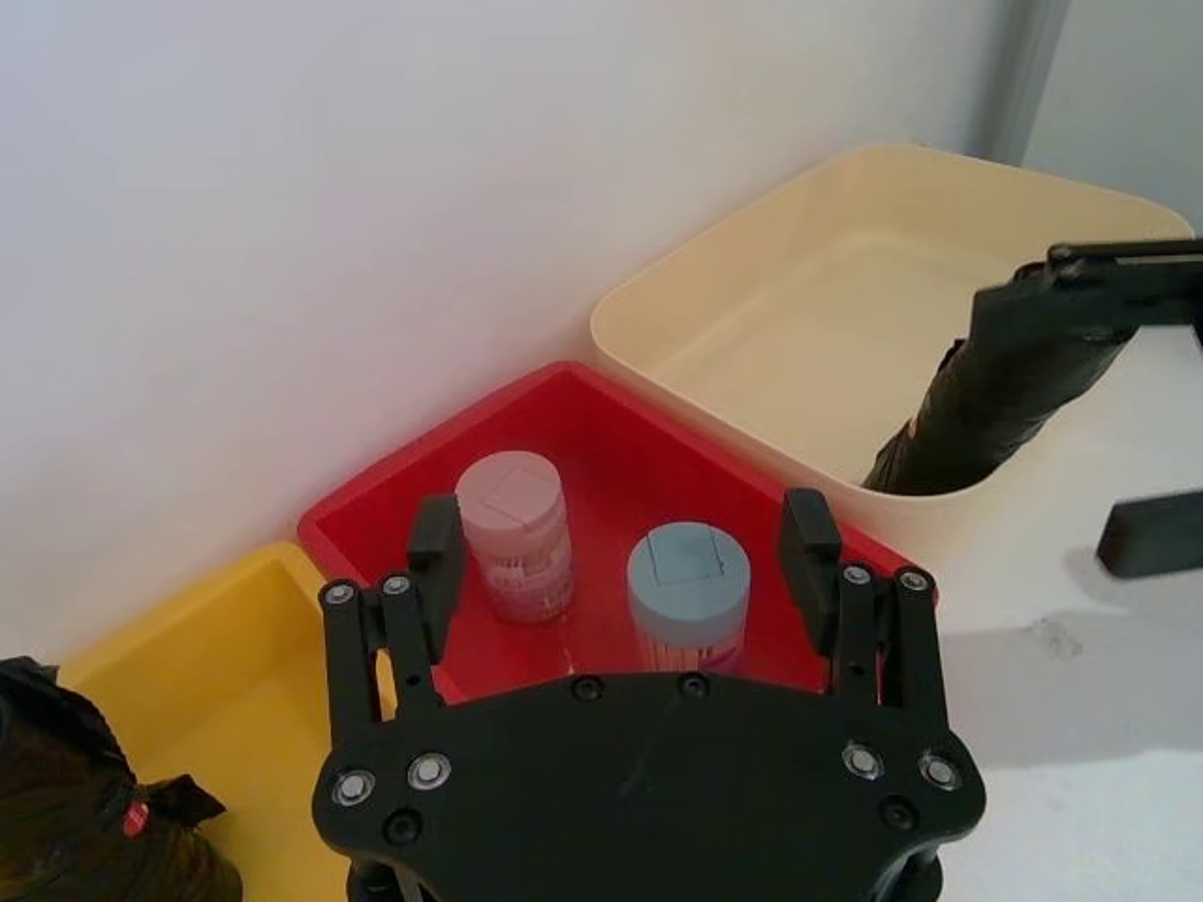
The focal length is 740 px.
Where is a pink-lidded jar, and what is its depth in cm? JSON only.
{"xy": [512, 493], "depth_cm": 33.6}
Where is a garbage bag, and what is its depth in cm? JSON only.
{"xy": [89, 835], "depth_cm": 21.1}
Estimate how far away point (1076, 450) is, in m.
0.446
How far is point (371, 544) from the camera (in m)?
0.375
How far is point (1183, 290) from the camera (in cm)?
18.0
